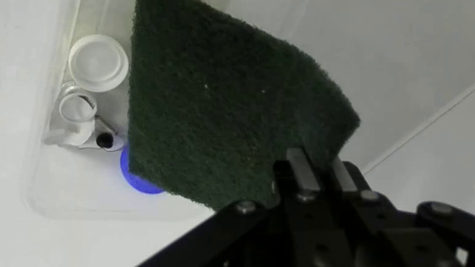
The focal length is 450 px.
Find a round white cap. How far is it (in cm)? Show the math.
Position in the image: (98, 56)
Edge pixels: (98, 35), (98, 91)
Apparent size = 91 − 35 = 56 px
Physical size ≈ 3.2 cm
Depth = focal length × physical size / apparent size = 450 × 3.2 / 56 = 25.7 cm
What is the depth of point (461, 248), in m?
0.115
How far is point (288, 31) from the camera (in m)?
0.316
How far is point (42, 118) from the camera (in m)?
0.274
